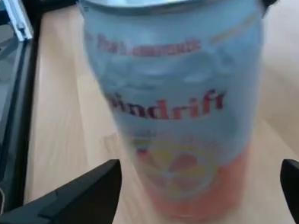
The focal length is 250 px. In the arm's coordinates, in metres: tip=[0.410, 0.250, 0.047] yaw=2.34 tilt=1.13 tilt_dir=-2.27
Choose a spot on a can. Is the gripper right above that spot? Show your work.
Can: pixel (176, 109)
Where the gripper would land: (202, 172)
Gap right in the picture: about -0.004 m
Gap up in the picture: about -0.002 m
Picture right, in the arm's axes = (cos(yaw), sin(yaw)) = (cos(2.34), sin(2.34)) = (-0.696, 0.718)
Picture up, in the arm's axes = (-sin(yaw), cos(yaw)) = (-0.718, -0.696)
Move = gap right * picture right + gap up * picture up = -0.004 * (-0.696, 0.718) + (-0.002) * (-0.718, -0.696) = (0.004, -0.001) m
Goal = tip + move = (0.410, 0.250) + (0.004, -0.001) = (0.414, 0.249) m
Distance to move = sqrt(0.004^2 + (-0.001)^2) = 0.004 m
Lined up (within 0.02 m)? 0.004 < 0.02, so yes
